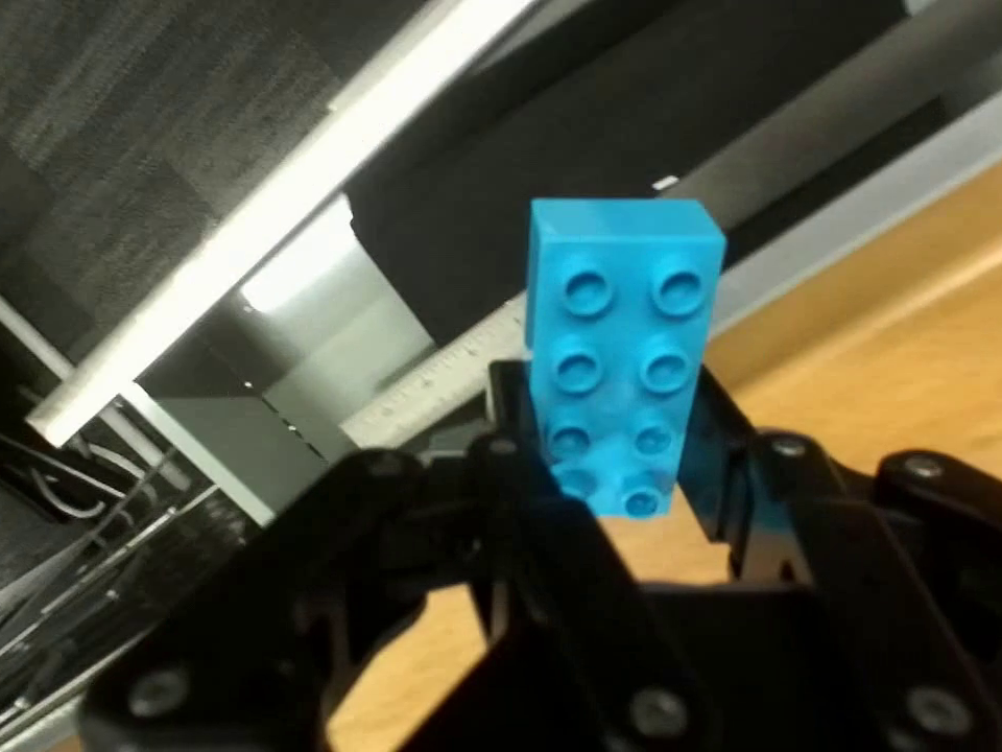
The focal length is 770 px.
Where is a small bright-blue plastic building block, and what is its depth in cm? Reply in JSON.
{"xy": [624, 334], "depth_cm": 14.4}
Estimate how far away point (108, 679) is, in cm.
7.8
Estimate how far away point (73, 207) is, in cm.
130.6
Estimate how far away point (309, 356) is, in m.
0.375
